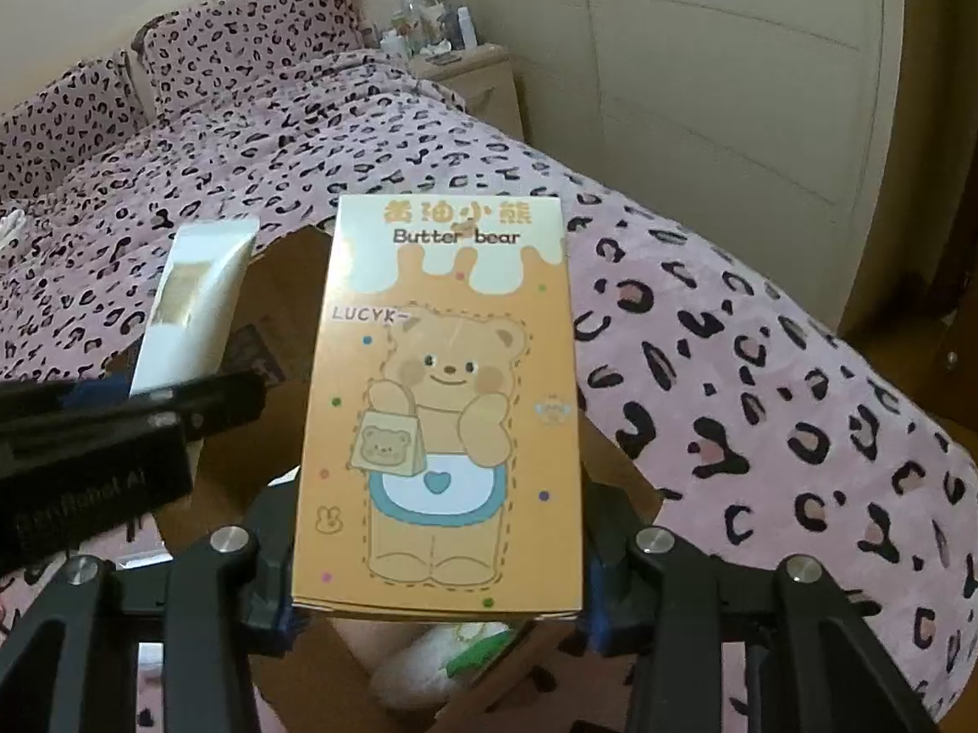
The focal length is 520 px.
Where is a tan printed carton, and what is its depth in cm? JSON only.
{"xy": [439, 466], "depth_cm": 7.5}
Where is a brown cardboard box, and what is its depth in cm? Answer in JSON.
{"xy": [316, 688], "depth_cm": 17.2}
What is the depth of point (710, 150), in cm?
99.2
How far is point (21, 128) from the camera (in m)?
1.260
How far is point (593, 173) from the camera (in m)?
1.509
